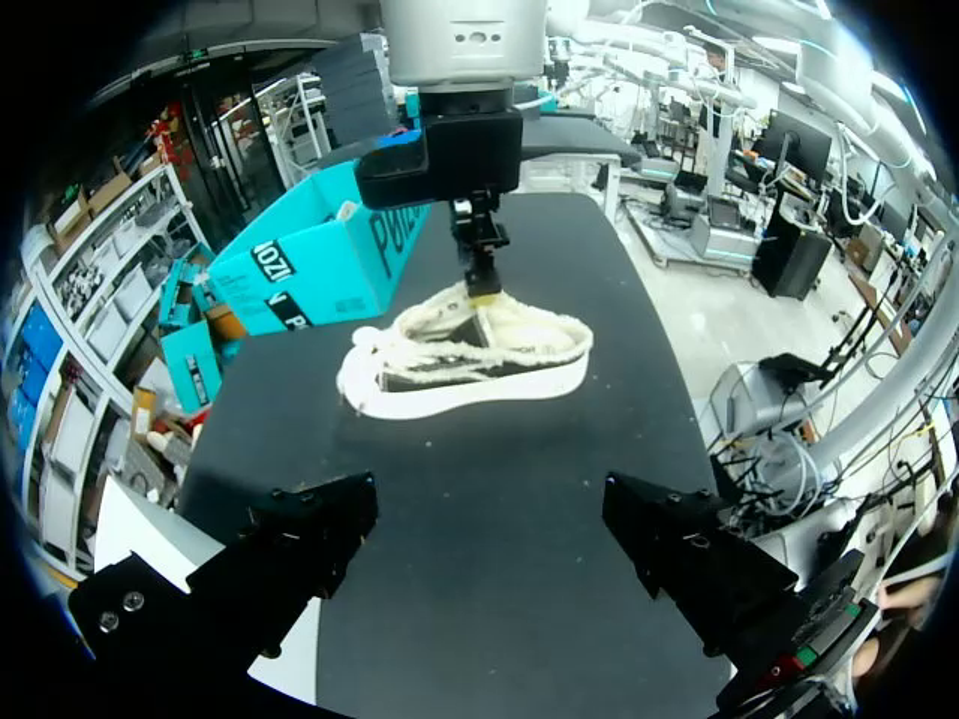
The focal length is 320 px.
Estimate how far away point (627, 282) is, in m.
0.43
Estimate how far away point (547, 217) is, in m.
0.57
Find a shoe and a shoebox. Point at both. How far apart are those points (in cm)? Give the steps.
Shoe: at (451, 352), depth ≈ 24.9 cm
Shoebox: at (321, 261), depth ≈ 34.0 cm
Gap across the image ≈ 22.3 cm
Depth gap = 34.0 - 24.9 = 9.1 cm
Total distance = sqrt(gap across the image^2 + depth gap^2) = sqrt(22.3^2 + 9.1^2) = 24.1 cm
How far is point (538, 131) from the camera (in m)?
1.25
